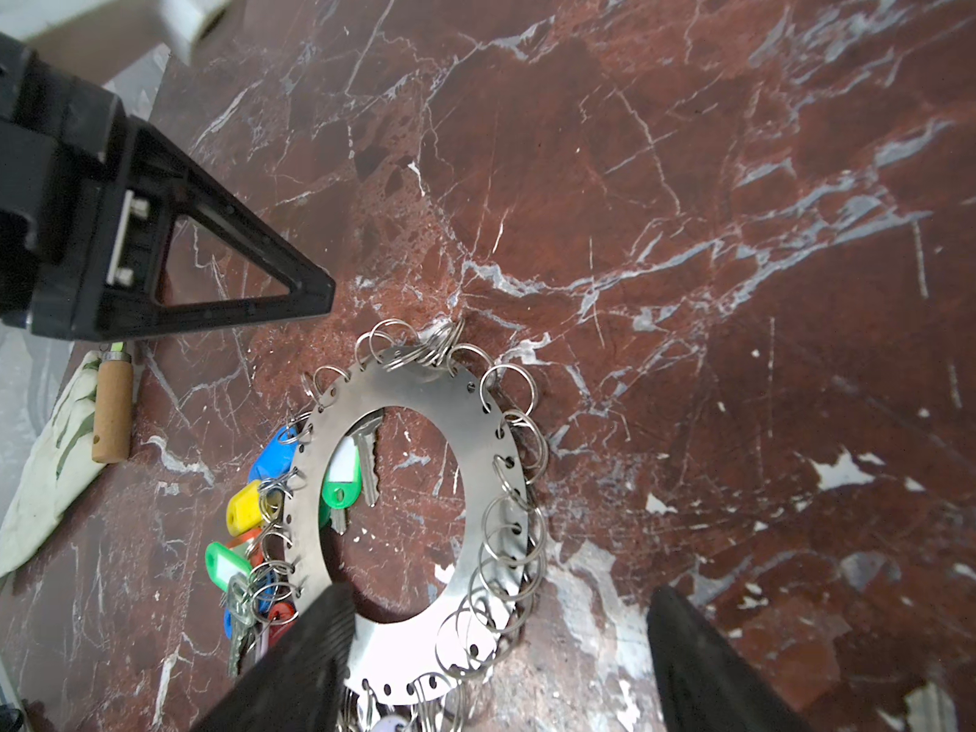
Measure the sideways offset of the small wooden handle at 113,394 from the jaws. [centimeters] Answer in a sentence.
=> The side offset from the fingertips to the small wooden handle at 113,394 works out to 31.7cm left.
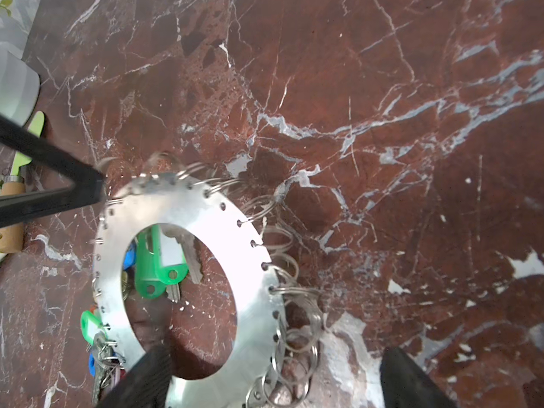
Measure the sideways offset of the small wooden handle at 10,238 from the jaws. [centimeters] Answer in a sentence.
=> The side offset from the fingertips to the small wooden handle at 10,238 works out to 30.1cm left.
